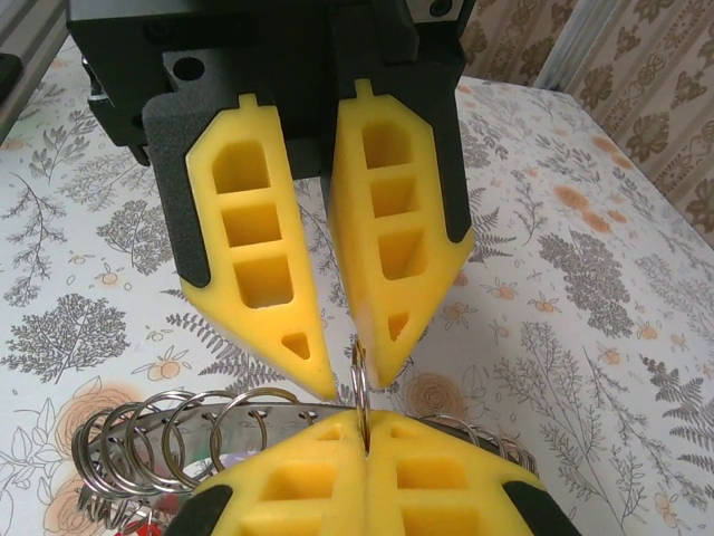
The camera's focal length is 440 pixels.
What depth does the camera see the spot at column 686, row 518 at? Tell me briefly. -> 26.9 cm from the camera.
From the viewpoint of this shot, is the spot at column 452, row 206 under 4 cm away? -> No.
For this image, determine the depth of the spot at column 435, row 265. Tell me briefly. -> That's 9.6 cm.
How far into the scene is the spot at column 326, row 383, counting from the camera? Tell me briefly. -> Somewhere near 9.0 cm.
How far is the spot at column 686, row 518 to the spot at column 435, row 265? Tell me briefly. -> Around 29.9 cm.
the depth at the spot at column 422, row 313? Tell me briefly. -> Looks like 9.6 cm.
Please report the distance between the lens and the spot at column 347, row 209. Tell me briefly. -> Roughly 10.1 cm from the viewpoint.
So how far away from us is the spot at column 259, row 213 in this picture? Tell me briefly. -> Depth: 9.1 cm.
